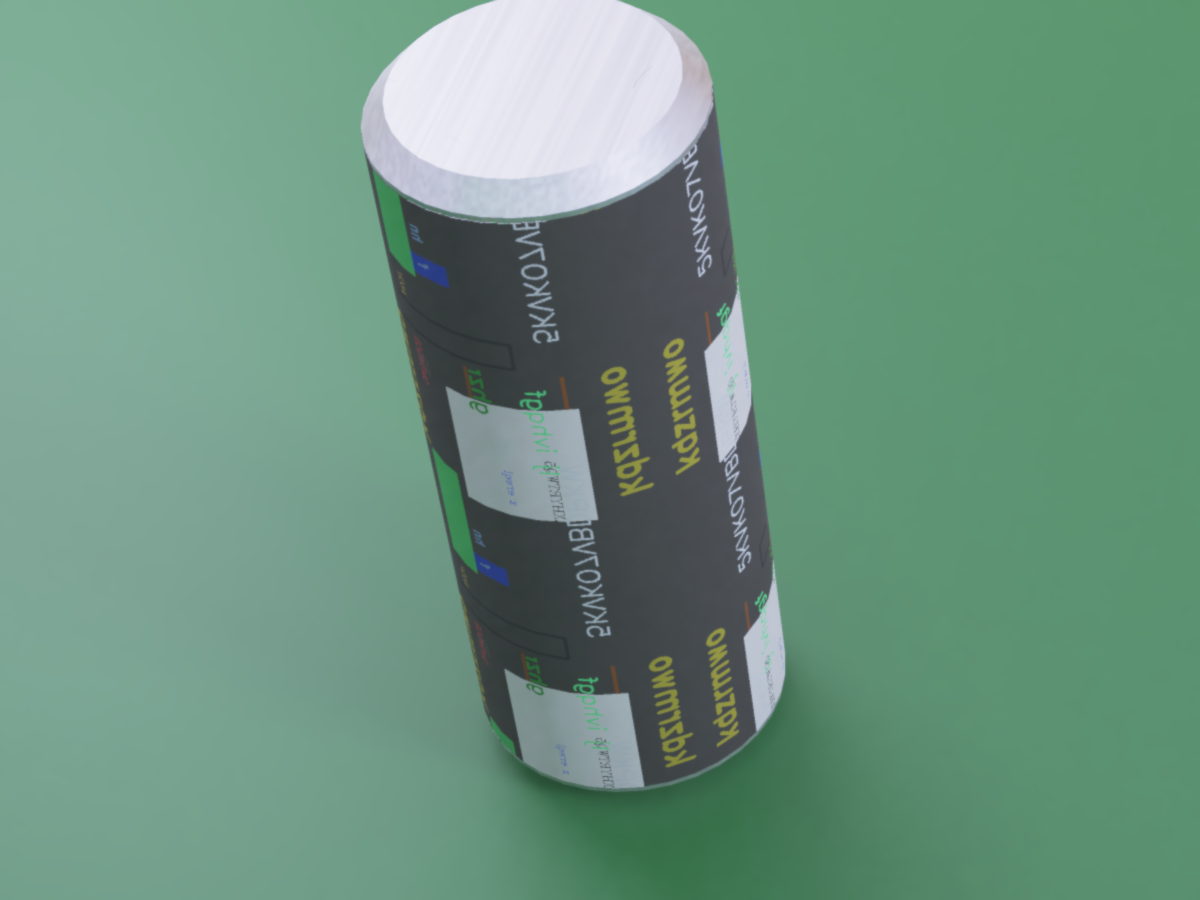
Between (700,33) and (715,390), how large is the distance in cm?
22.1

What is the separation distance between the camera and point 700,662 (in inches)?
22.59

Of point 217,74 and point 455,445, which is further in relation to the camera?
point 217,74

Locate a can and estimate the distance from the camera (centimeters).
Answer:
[583,383], 52.7 centimeters

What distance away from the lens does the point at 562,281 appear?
513 millimetres

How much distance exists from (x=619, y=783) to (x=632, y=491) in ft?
0.22

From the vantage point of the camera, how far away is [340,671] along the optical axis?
624 millimetres

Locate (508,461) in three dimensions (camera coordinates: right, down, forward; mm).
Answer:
(-14, 2, 540)

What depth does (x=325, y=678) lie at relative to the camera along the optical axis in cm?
62.3

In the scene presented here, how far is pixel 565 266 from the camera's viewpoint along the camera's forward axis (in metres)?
0.51

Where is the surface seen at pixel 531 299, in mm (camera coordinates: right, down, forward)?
(-10, -22, 515)

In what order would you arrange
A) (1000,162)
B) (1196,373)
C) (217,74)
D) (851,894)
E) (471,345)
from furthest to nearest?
1. (217,74)
2. (1000,162)
3. (1196,373)
4. (851,894)
5. (471,345)

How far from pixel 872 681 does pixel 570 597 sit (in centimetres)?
7.3

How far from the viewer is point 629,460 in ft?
1.77

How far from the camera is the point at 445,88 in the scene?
52.2 cm

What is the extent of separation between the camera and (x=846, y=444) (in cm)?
65.1

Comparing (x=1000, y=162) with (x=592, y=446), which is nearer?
(x=592, y=446)

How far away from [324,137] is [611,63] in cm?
22.5
